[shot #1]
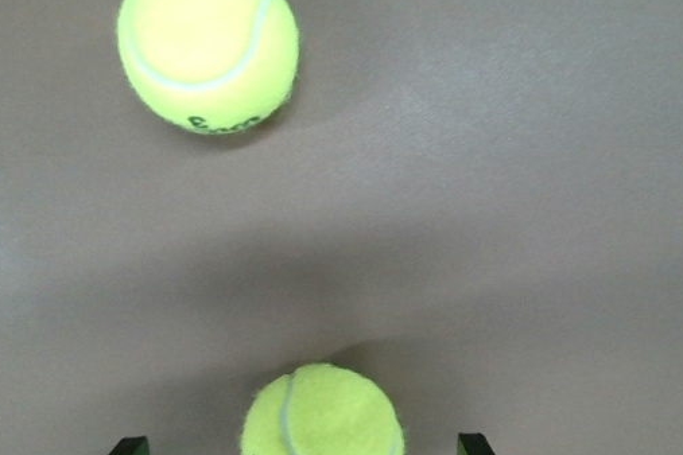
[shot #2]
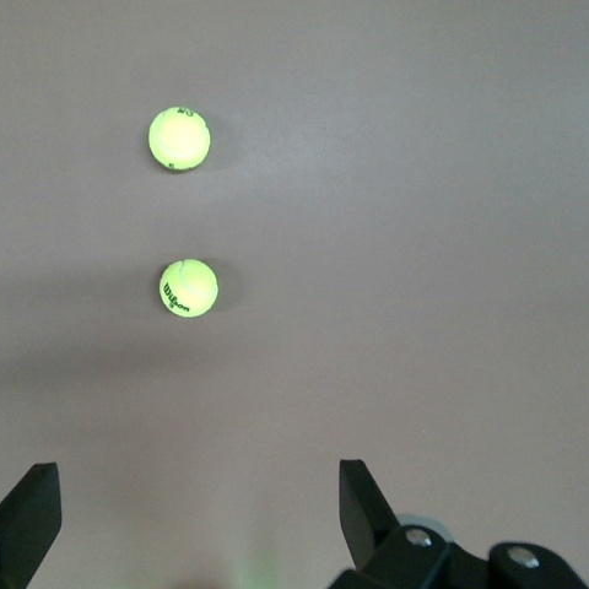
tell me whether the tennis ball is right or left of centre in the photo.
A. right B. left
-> B.
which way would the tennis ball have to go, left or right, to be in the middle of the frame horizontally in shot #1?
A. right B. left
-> A.
